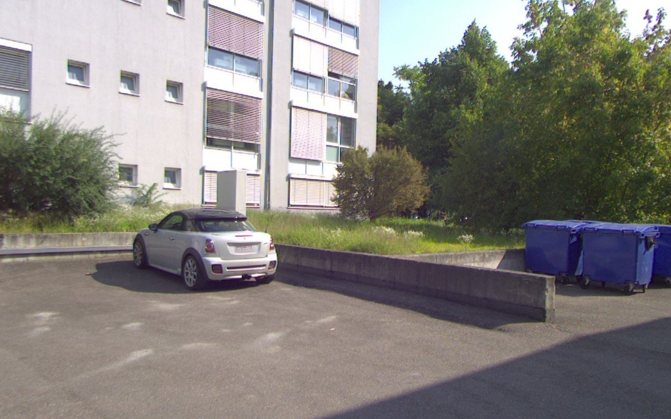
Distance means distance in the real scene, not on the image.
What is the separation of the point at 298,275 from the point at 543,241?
18.2ft

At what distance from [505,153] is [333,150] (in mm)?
10765

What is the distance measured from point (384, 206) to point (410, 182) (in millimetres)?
1417

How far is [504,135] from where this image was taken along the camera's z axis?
17.1 metres

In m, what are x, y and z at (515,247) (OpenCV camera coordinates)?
(4.04, 0.82, 11.92)

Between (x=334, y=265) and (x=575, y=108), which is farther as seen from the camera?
(x=575, y=108)

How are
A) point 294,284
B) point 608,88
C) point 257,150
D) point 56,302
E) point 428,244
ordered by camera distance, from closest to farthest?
point 56,302, point 294,284, point 428,244, point 608,88, point 257,150

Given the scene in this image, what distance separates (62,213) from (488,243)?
1032 centimetres

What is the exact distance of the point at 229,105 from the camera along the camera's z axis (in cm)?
2110

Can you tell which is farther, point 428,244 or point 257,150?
point 257,150

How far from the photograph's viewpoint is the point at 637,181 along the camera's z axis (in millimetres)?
14819

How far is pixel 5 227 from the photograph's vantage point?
11.1 metres

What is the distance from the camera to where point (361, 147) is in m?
22.4

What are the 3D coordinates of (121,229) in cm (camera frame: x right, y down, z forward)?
(-523, 48, 1291)

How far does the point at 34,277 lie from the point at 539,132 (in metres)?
14.7

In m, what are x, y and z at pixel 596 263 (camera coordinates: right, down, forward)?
(5.34, 1.06, 10.88)

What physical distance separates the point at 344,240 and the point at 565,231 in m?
4.79

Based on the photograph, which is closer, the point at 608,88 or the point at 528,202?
the point at 608,88

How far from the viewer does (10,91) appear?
15.8 metres

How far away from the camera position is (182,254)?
962 centimetres

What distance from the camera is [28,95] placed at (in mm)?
16082

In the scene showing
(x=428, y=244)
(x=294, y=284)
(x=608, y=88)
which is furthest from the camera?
(x=608, y=88)

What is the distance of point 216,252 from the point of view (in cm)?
916
